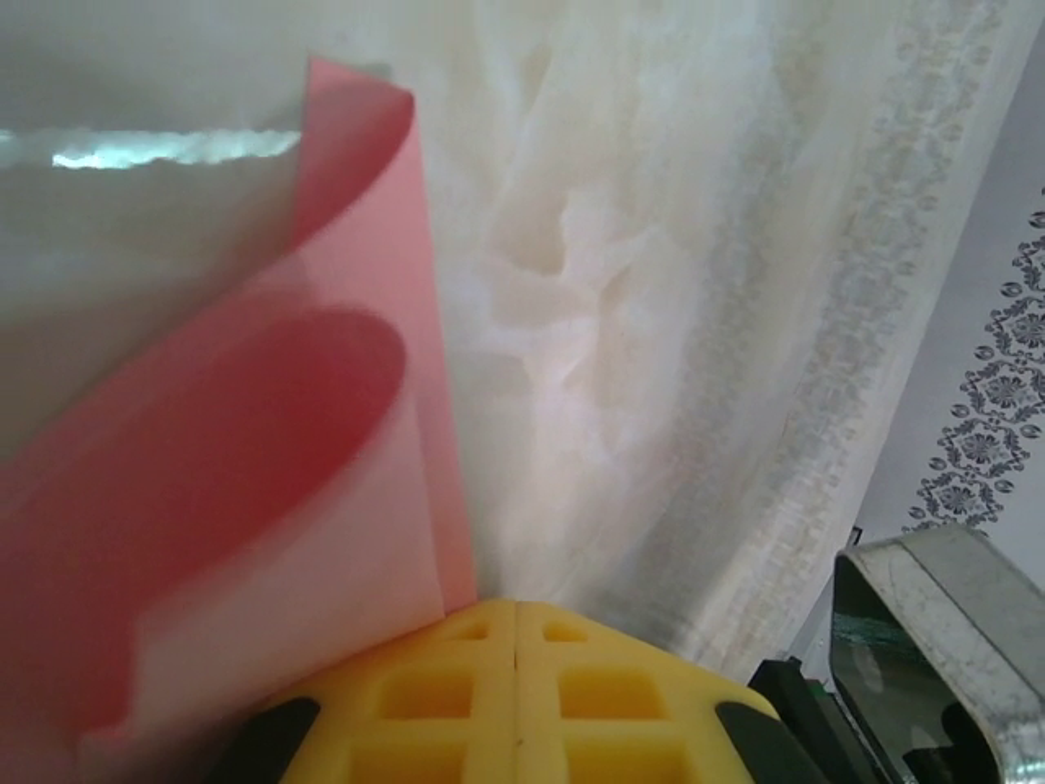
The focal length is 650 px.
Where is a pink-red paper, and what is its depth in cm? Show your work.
Pixel: (240, 515)
Edges: (39, 436), (446, 385)
Apparent size = √((446 - 39)² + (436 - 385)²) = 410 px
Actual size ≈ 3.8 cm
Depth = focal length · actual size / apparent size = 650 · 3.8 / 410 = 6.0 cm
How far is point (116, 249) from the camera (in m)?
0.041
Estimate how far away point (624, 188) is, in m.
0.086
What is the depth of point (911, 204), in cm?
26.9
